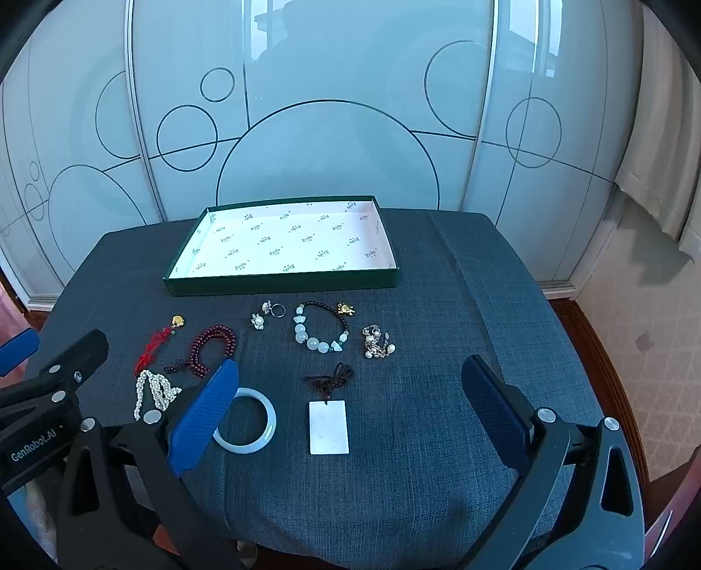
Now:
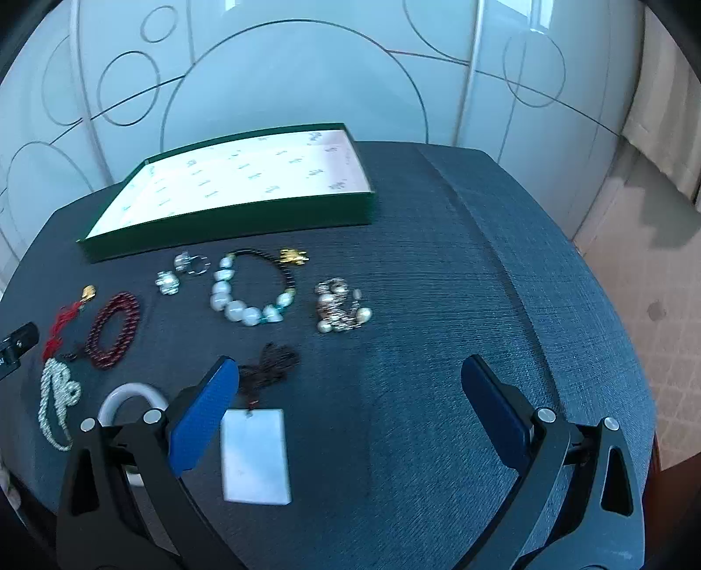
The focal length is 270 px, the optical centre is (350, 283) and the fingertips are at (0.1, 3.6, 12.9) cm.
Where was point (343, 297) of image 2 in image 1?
[379, 337]
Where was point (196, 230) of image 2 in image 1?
[274, 285]
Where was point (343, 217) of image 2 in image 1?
[377, 283]
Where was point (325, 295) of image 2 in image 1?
[368, 336]
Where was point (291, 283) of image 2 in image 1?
[346, 327]
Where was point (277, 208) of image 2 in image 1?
[332, 277]
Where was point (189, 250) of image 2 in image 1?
[269, 299]
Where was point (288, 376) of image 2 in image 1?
[348, 382]
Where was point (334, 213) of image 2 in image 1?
[370, 281]
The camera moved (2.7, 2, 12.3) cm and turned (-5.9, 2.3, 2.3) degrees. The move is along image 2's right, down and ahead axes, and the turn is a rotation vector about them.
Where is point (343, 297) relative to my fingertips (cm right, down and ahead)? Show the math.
In image 1: (379, 337)
Lens distortion: small
Corrected for the turn = (379, 337) rotated by (5.9, -2.3, -2.3) degrees = (369, 307)
Shift in x = 369 - 343 = 26 px
Pixels from centre = 369 - 350 = 19 px
Depth = (focal length * move right - pixels from centre * move ahead) / shift = (270 * 2.7 - 19 * 12.3) / 26 = (729 - 233.7) / 26 = 495.3 / 26 = 19.1 cm
Right of the camera = (x - centre x) * depth / focal length = (343 - 350) * 19.1 / 270 = -0.5 cm
Down from the camera = (y - centre y) * depth / focal length = (297 - 283) * 19.1 / 270 = 1.0 cm
Offset = (right, down, depth) - fingertips = (-0.5, 1.0, 19.1) - (0.1, 3.6, 12.9) = (-0.6, -2.6, 6.2) cm
Between the fingers? no
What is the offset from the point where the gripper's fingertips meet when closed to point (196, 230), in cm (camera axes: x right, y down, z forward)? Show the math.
In image 1: (274, 285)
Lens distortion: too large to triangulate
Depth by eye: about 21.2 cm
Right of the camera: about -13.9 cm
Down from the camera: about -4.8 cm
Offset = (right, down, depth) - fingertips = (-13.9, -4.8, 21.2) - (0.1, 3.6, 12.9) = (-14.0, -8.4, 8.3) cm
Between the fingers? no
